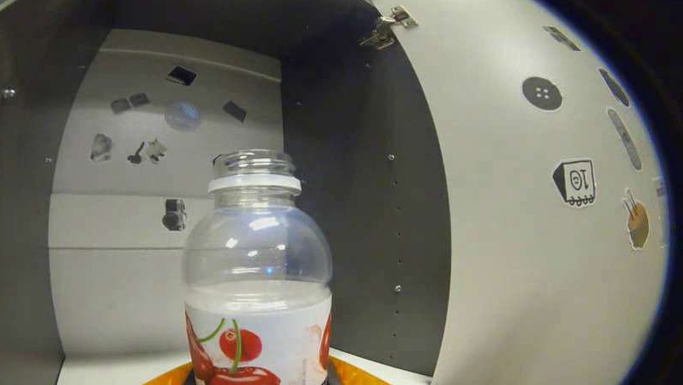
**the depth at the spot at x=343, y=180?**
36.2 centimeters

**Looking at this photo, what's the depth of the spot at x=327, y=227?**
37.0 centimeters

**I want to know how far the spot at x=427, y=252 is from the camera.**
26.1 centimeters

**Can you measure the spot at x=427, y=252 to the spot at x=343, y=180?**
15.6 centimeters

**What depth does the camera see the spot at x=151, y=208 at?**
28.0 centimeters

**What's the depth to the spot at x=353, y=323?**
30.6 centimeters

